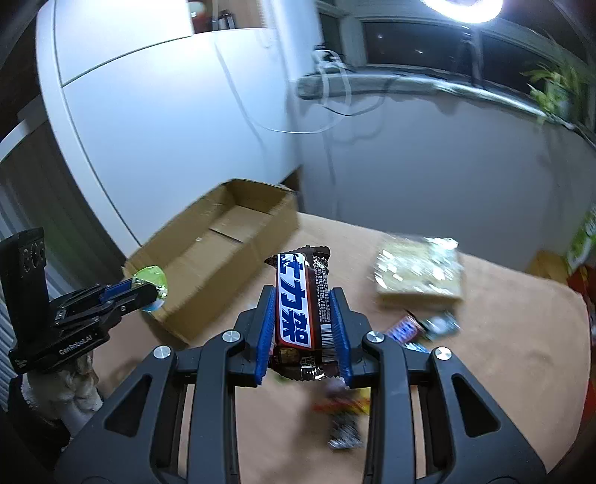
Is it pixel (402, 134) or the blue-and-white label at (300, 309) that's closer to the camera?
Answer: The blue-and-white label at (300, 309).
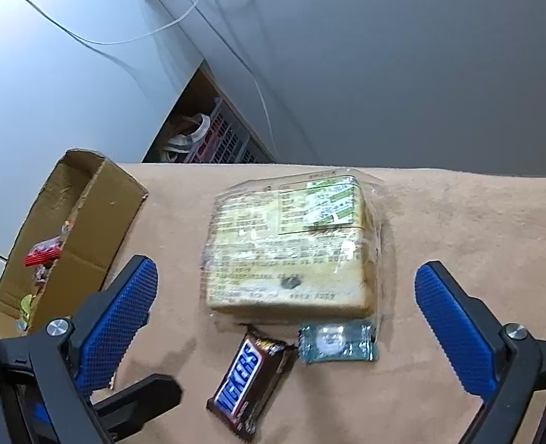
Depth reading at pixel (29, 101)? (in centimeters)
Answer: Around 39 centimeters.
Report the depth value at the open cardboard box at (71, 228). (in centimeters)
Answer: Around 25 centimeters.
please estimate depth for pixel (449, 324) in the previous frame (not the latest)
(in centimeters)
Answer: Around 20 centimeters.
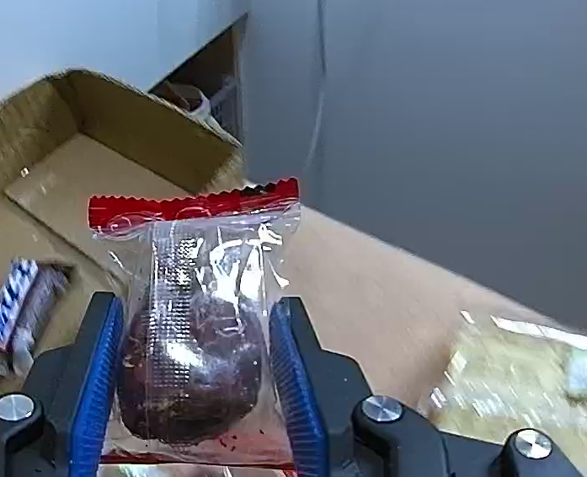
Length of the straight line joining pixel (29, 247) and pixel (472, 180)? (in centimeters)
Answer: Around 62 centimeters.
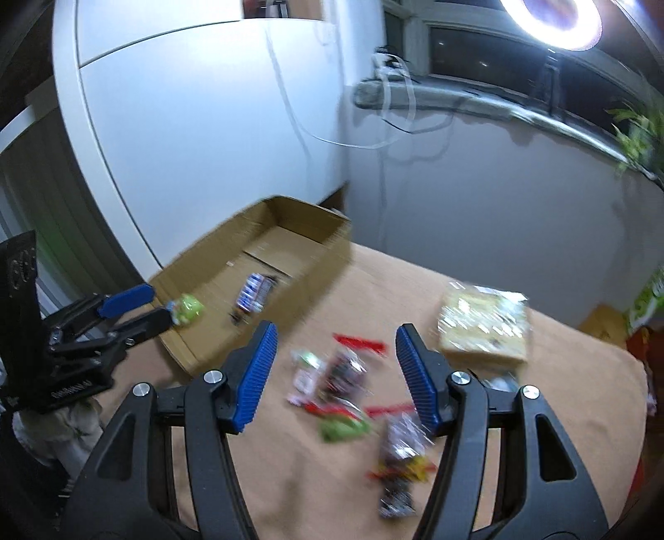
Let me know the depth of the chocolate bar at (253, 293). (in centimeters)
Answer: Around 30 centimeters.
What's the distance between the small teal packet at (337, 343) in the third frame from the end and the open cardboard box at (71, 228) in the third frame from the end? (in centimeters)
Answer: Around 24 centimeters.
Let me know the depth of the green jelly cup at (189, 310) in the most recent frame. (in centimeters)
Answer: Around 29 centimeters.
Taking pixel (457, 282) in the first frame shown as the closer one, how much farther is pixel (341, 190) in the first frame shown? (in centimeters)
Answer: Around 61 centimeters.
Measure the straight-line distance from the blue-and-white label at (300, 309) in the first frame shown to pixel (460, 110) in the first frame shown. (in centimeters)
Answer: Around 64 centimeters.
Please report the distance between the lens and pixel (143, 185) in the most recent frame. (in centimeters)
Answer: Around 30 centimeters.
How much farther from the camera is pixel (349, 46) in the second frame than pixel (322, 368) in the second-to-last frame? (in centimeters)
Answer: 44 centimeters.
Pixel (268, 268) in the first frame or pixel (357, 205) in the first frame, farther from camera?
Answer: Pixel (357, 205) in the first frame.
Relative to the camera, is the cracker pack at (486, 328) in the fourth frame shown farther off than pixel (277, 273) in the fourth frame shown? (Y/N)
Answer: N.
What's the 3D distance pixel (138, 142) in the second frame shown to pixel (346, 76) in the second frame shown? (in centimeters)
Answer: Around 46 centimeters.
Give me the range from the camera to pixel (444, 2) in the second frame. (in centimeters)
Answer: Around 38 centimeters.
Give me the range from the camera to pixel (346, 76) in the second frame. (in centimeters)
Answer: Around 62 centimeters.
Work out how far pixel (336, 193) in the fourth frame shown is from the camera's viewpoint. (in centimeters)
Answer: Around 85 centimeters.
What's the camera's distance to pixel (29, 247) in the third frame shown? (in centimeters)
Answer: Around 30 centimeters.
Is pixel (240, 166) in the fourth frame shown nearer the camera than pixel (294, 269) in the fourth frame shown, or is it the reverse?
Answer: Pixel (294, 269) in the fourth frame shown.
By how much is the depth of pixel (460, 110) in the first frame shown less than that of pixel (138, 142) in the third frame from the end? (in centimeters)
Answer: 18 centimeters.
